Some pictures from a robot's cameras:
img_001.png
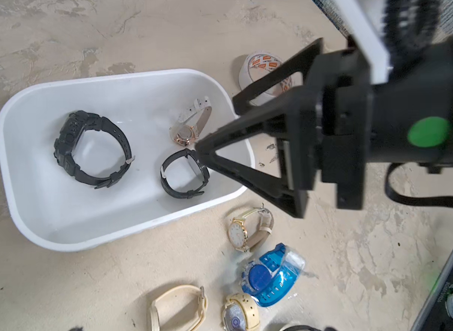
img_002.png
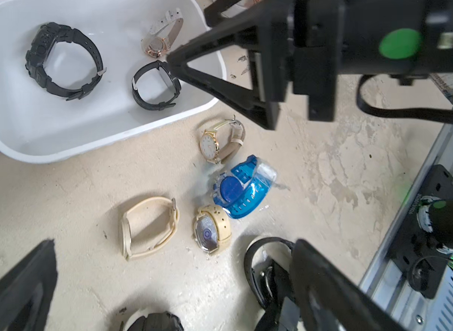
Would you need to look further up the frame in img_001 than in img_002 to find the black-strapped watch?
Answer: No.
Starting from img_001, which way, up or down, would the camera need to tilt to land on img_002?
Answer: Down.
